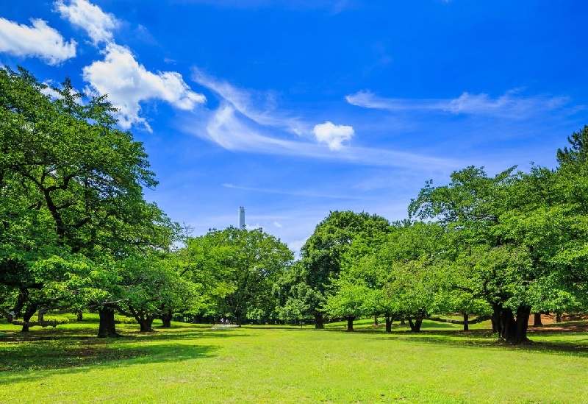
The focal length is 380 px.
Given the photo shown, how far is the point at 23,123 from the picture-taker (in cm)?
1745

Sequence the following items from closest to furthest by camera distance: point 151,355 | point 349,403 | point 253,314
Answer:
point 349,403 < point 151,355 < point 253,314

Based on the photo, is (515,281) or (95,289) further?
(515,281)

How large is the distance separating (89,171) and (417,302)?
968 inches

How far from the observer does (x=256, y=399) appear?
9820mm

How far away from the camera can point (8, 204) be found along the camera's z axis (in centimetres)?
1673

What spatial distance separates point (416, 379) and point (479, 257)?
14.7 meters

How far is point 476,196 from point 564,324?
30.0m

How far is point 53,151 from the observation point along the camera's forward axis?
714 inches

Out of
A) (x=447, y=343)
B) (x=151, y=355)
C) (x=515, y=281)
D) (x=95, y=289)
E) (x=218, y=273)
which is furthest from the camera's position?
(x=218, y=273)

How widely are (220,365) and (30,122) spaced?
564 inches

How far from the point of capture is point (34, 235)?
17219 mm

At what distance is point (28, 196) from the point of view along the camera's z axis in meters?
21.7

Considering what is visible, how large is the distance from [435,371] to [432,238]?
1736cm

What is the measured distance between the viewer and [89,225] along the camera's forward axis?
898 inches

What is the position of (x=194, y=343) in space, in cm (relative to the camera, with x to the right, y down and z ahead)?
(-688, 976, 2641)

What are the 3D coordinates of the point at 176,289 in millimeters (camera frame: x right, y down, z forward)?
(-8093, 6000, 26203)

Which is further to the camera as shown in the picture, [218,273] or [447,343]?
[218,273]

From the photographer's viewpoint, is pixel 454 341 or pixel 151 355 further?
pixel 454 341

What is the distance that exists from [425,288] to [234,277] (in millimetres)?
37799

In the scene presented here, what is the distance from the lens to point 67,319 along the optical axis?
5412 centimetres

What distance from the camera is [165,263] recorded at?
31.6 m

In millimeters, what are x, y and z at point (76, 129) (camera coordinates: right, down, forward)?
(-10768, -3571, 18938)
